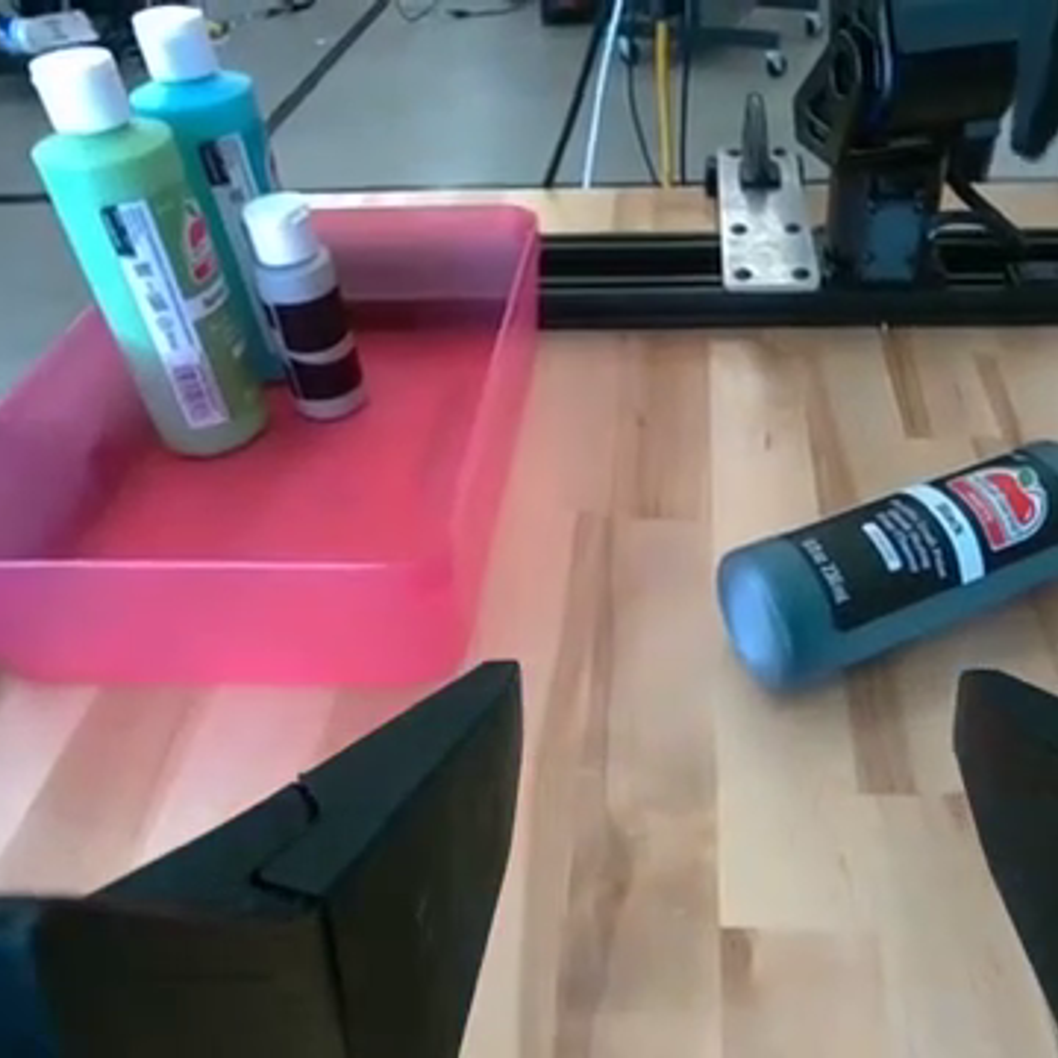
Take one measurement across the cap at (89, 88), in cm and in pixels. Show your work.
Actual size ≈ 2.7 cm
Edges: (42, 104), (118, 79)
Apparent size = √((118 - 42)² + (104 - 79)²) = 80 px
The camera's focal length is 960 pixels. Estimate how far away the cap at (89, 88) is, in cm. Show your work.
Distance from the camera = focal length × actual size / apparent size = 960 × 2.7 / 80 = 32.4 cm
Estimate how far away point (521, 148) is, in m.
2.807
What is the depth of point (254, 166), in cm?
40.9
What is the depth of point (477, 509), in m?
0.341
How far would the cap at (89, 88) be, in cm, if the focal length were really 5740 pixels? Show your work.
Distance from the camera = focal length × actual size / apparent size = 5740 × 2.7 / 80 = 193.7 cm
